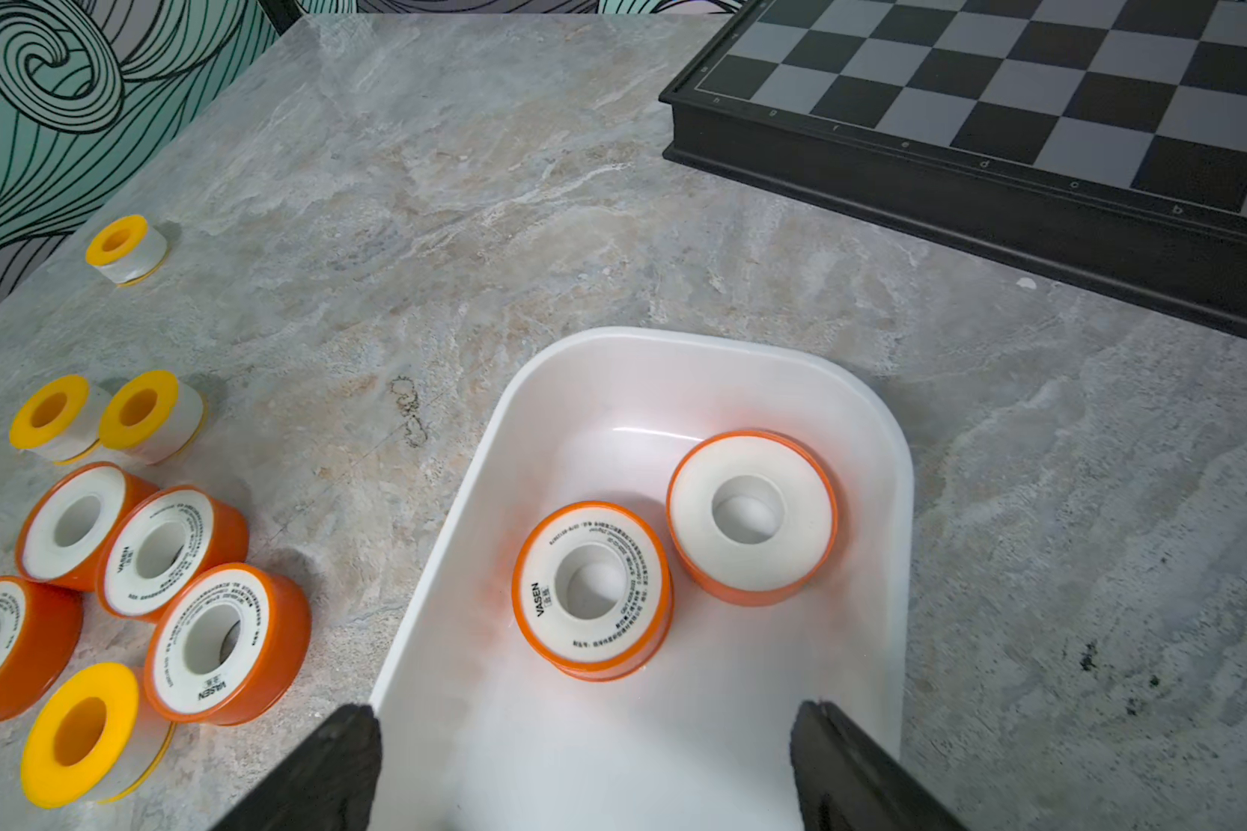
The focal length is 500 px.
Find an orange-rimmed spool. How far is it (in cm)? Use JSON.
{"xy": [217, 681], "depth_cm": 23.9}
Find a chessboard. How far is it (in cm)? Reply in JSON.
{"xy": [1060, 135], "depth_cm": 26.2}
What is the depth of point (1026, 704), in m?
0.192
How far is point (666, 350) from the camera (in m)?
0.234
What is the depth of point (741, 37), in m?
0.356
